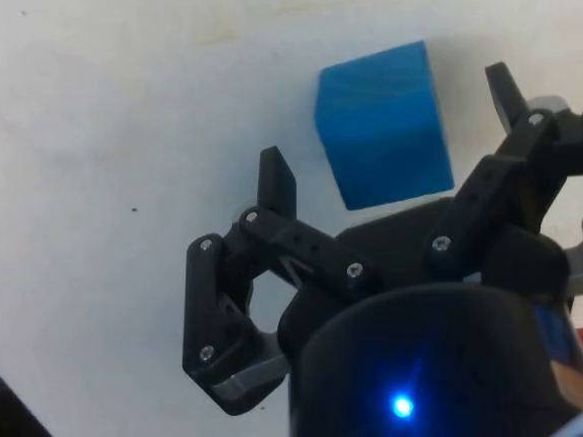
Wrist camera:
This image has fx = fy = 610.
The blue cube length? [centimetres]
My estimate is 6.8 cm.
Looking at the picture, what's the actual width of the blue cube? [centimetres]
4.8 cm
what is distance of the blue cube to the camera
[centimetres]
I'd estimate 24.3 cm.
